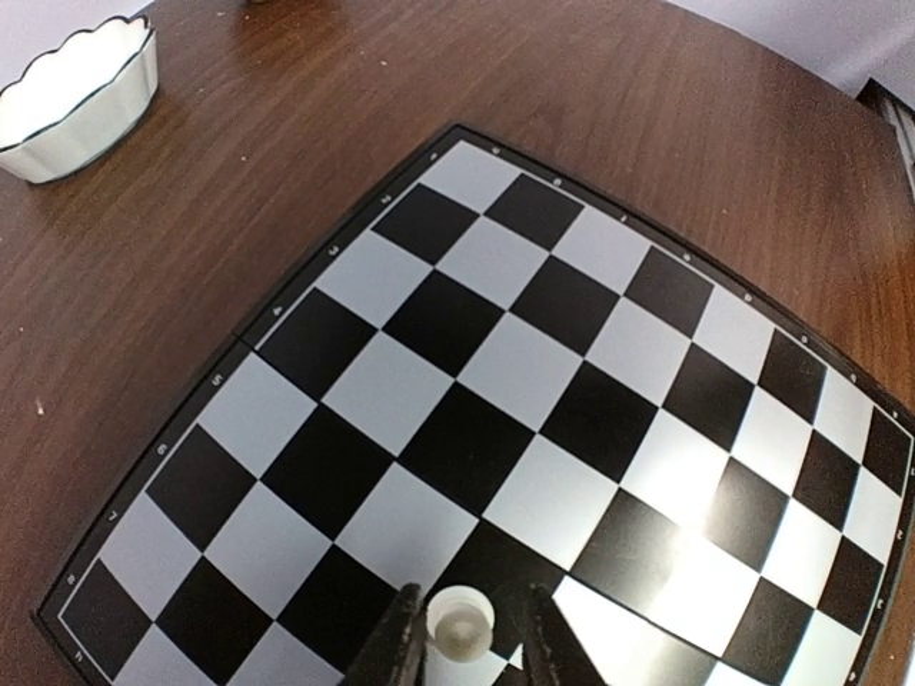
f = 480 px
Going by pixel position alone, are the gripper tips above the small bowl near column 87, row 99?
No.

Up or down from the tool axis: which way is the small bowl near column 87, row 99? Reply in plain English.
In the end effector's frame, pointing straight at the small bowl near column 87, row 99 requires the gripper to move up.

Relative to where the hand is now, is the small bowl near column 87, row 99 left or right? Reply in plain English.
Compared with the jaws, the small bowl near column 87, row 99 is off to the left.

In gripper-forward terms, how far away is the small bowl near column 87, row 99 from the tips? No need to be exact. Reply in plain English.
The approach depth from the fingertips to the small bowl near column 87, row 99 is about 16 cm.

